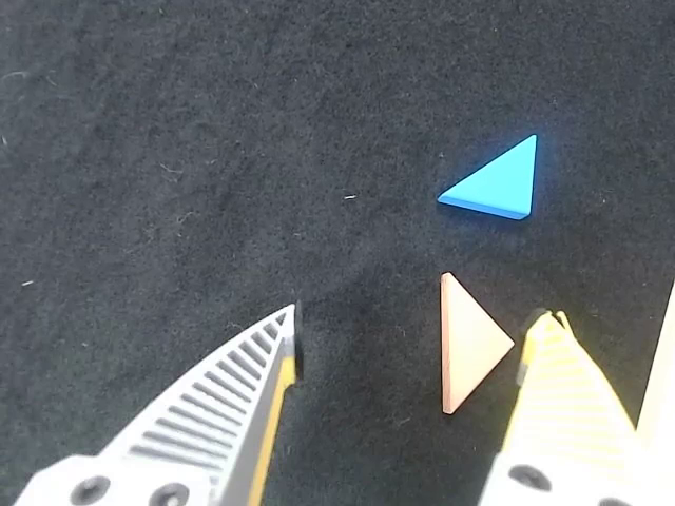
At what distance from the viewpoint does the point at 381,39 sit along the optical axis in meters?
0.194

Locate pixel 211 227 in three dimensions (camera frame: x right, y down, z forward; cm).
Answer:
(-4.1, -0.7, 17.0)

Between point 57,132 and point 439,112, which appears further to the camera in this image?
point 439,112

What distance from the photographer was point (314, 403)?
163mm

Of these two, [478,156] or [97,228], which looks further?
[478,156]

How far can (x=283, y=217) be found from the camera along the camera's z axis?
17.4cm

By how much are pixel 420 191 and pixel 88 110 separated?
12.5 centimetres

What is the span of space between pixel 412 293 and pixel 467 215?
0.124 feet

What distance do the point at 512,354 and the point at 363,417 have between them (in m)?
0.059

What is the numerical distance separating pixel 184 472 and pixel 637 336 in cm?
17.7

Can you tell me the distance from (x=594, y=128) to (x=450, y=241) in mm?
81

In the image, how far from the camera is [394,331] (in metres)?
0.171

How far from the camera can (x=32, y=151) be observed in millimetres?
168

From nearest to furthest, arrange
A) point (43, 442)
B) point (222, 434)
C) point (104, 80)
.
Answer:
1. point (222, 434)
2. point (43, 442)
3. point (104, 80)

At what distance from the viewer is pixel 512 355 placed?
17.5 centimetres

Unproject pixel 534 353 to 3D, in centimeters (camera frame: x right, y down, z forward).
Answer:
(5.2, 2.7, 12.0)

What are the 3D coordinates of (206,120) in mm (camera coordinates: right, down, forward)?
(-44, -47, 178)

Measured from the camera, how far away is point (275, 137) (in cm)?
18.0

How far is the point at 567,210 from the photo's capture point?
0.621 feet

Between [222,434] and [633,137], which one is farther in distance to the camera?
[633,137]

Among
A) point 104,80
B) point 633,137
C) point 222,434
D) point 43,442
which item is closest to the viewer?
point 222,434

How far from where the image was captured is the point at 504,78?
0.198m

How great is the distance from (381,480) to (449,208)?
0.327 ft
